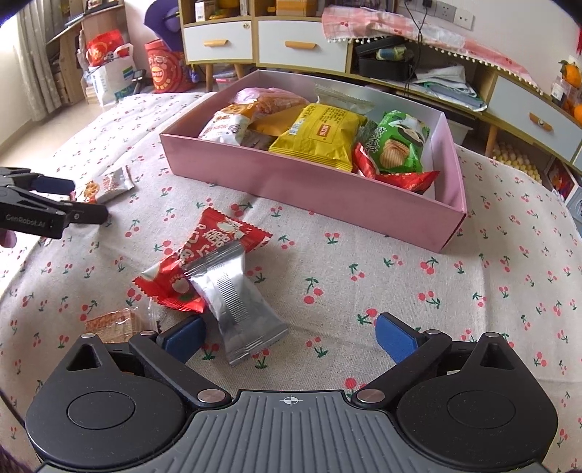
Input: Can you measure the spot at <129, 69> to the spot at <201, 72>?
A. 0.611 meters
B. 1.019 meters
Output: A
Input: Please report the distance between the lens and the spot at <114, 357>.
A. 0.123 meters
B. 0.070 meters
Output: B
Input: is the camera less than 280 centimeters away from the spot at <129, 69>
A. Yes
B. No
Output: A
